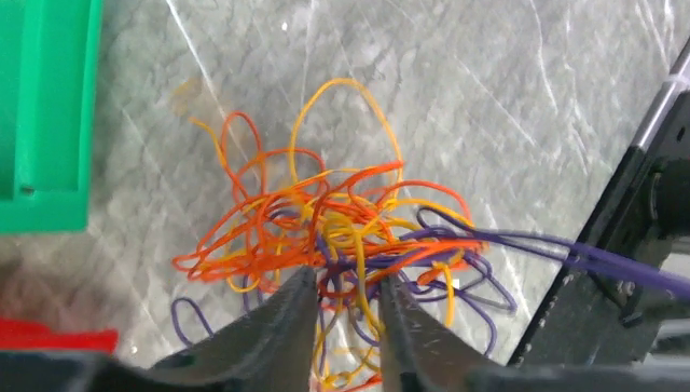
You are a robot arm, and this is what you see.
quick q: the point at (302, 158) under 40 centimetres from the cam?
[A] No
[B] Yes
B
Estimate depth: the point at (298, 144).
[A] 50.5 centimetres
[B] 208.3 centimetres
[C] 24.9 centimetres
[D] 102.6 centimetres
C
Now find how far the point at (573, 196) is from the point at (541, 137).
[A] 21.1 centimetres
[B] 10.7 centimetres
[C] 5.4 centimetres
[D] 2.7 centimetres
C
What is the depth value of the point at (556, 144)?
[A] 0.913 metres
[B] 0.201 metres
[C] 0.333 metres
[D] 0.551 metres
C
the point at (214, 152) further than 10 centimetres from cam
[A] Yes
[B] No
A
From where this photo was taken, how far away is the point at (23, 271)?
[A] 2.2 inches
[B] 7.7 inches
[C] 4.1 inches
B
